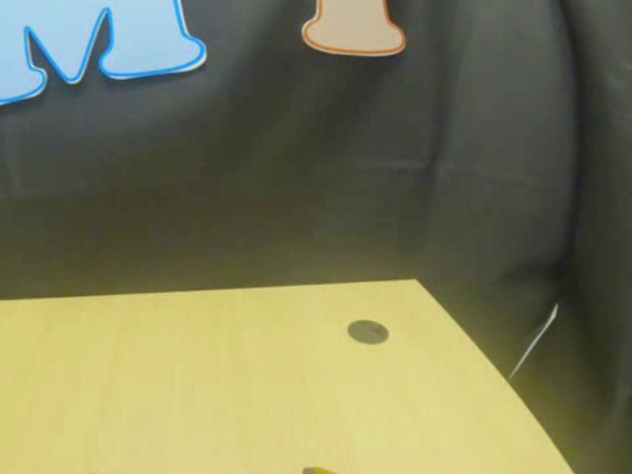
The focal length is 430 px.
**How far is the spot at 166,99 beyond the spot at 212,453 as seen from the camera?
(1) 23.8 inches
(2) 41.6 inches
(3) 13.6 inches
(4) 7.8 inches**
4

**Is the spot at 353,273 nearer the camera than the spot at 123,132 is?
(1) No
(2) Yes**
1

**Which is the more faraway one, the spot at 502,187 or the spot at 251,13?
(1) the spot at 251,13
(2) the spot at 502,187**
2

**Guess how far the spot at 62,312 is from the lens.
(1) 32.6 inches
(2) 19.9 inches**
2

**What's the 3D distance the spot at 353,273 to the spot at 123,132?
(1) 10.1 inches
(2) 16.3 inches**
2

